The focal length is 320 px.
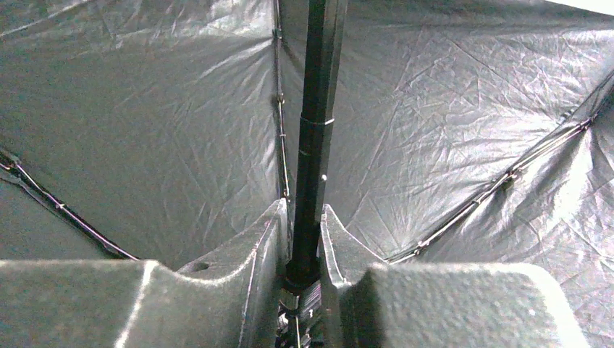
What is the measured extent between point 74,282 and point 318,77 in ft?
0.225

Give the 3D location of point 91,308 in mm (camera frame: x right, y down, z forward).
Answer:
(-23, 14, 32)

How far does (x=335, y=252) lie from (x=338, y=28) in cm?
6.0

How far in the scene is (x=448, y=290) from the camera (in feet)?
0.106

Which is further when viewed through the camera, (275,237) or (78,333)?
(275,237)

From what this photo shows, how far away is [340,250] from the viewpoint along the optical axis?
8.9 centimetres

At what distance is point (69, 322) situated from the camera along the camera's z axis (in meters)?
0.031

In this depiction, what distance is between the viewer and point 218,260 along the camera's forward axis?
0.082 meters

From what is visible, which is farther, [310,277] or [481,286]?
[310,277]

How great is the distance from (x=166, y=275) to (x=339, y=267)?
4.4 cm

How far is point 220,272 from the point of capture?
0.070 metres

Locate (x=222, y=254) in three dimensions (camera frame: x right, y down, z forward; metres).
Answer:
(-0.025, 0.023, 0.088)

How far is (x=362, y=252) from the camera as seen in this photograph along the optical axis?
0.290 ft

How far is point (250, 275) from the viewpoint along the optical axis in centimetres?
8.4

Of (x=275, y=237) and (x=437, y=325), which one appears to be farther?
(x=275, y=237)

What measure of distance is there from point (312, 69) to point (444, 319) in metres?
0.069

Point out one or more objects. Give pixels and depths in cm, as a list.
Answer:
- shaft [316, 138]: 9.2 cm

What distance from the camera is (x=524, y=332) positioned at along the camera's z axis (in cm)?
3.0
